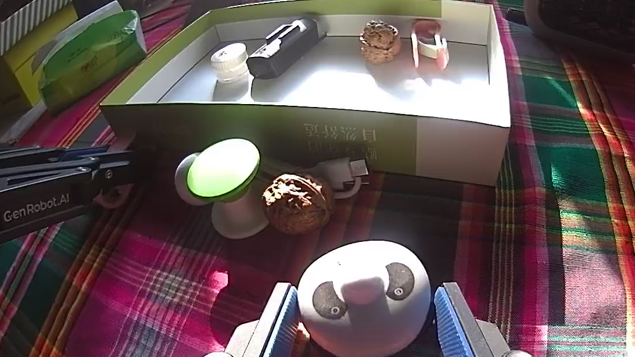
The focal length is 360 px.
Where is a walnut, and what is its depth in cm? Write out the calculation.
Position in the image: (299, 202)
Endpoints: (264, 204), (333, 204)
Size in the image = 333 - 264 = 69 px
True size ~ 2.7 cm
Depth = focal length * true size / size in the image = 360 * 2.7 / 69 = 14.1 cm
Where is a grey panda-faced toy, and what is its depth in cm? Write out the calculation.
Position in the image: (363, 296)
Endpoints: (300, 314), (430, 288)
Size in the image = sqrt((430 - 300)**2 + (314 - 288)**2) = 133 px
True size ~ 4.3 cm
Depth = focal length * true size / size in the image = 360 * 4.3 / 133 = 11.6 cm
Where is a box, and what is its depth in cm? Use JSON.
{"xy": [428, 122], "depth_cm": 13.7}
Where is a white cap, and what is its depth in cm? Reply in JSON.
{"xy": [228, 63], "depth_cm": 22.8}
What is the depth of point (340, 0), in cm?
24.2
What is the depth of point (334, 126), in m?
0.151
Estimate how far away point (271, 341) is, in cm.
8.8
